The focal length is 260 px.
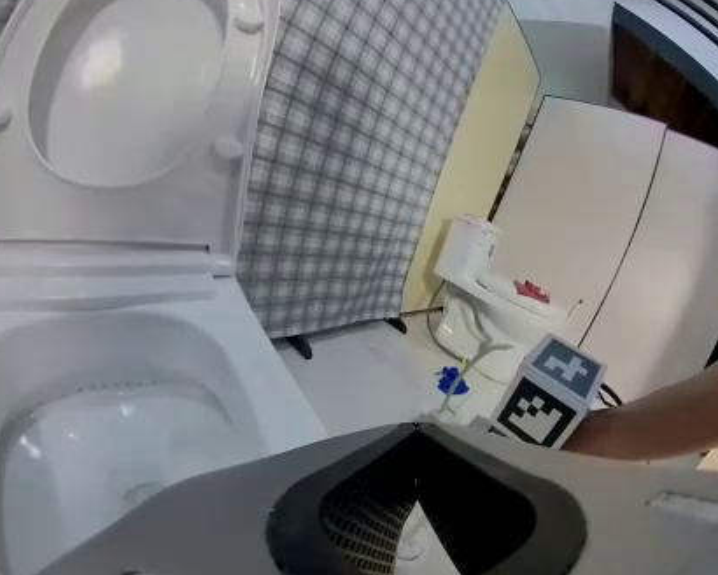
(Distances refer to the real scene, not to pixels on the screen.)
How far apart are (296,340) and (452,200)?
97.7 cm

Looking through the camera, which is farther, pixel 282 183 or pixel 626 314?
pixel 626 314

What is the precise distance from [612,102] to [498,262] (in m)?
2.512

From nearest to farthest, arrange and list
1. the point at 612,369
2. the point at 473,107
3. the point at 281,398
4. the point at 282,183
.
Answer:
1. the point at 281,398
2. the point at 282,183
3. the point at 473,107
4. the point at 612,369

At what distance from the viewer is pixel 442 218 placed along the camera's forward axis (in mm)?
1245

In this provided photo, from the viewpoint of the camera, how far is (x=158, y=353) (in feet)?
0.942

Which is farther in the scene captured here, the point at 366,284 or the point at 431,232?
the point at 431,232

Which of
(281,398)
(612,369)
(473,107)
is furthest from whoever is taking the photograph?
(612,369)

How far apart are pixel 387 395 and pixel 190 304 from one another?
745 mm

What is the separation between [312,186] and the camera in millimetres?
739

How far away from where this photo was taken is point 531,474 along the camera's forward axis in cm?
5.4

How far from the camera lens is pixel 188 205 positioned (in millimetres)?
326

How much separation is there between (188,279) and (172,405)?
6.78 inches

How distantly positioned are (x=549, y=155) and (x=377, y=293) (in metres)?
1.489

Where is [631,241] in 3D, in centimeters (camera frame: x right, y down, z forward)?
(156.8, -27.4, 104.9)

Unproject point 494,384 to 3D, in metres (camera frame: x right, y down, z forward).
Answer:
(0.614, 0.456, 1.077)

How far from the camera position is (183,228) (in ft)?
1.093

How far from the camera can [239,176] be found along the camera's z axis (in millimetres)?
351

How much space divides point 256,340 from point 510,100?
167.5 cm

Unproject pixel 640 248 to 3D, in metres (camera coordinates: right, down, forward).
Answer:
(1.603, -0.229, 1.012)

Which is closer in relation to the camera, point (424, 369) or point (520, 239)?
point (424, 369)

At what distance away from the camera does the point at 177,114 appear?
0.881 feet

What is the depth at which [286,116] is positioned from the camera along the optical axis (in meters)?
0.593
